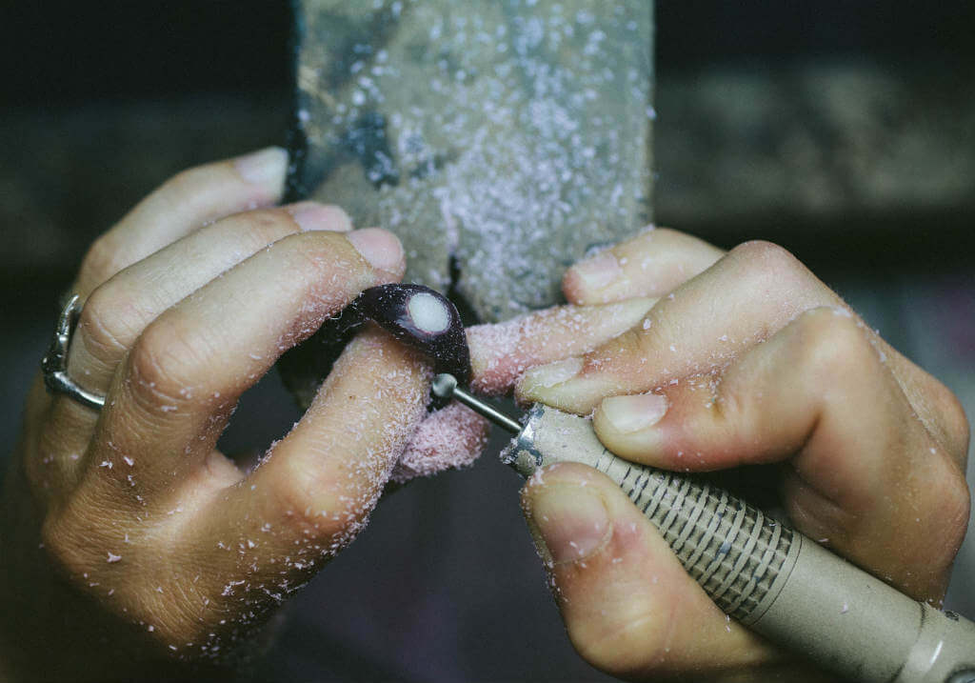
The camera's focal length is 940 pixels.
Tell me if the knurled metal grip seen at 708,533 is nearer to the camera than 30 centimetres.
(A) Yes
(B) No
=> (A) Yes
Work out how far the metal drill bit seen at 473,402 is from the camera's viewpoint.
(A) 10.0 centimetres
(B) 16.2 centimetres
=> (B) 16.2 centimetres
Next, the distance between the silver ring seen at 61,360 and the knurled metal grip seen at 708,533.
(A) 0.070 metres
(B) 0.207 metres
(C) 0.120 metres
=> (C) 0.120 metres
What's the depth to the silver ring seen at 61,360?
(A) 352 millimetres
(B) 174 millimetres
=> (B) 174 millimetres
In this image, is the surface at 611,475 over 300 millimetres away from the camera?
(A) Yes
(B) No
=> (B) No
